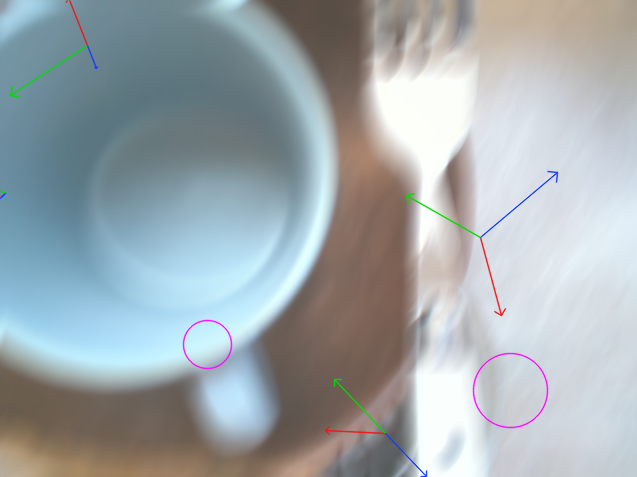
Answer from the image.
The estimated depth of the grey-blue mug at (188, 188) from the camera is 0.185 m.
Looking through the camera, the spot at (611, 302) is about 0.210 m away.
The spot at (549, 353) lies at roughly 0.210 m from the camera.
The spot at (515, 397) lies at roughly 0.210 m from the camera.
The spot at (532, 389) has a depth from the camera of 0.210 m.
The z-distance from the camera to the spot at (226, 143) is 0.185 m.
